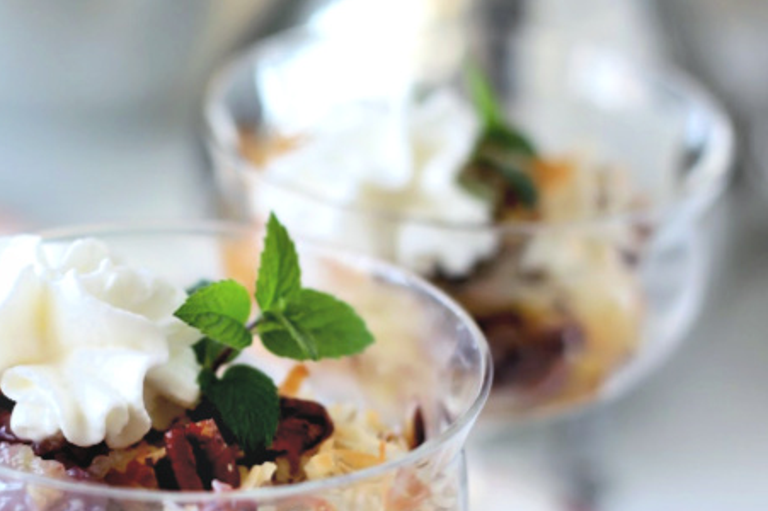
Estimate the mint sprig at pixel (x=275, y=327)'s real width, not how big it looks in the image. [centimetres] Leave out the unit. 2.8
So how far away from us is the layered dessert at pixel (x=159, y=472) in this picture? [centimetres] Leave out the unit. 34.7
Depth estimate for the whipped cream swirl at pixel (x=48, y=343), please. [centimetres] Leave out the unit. 35.4
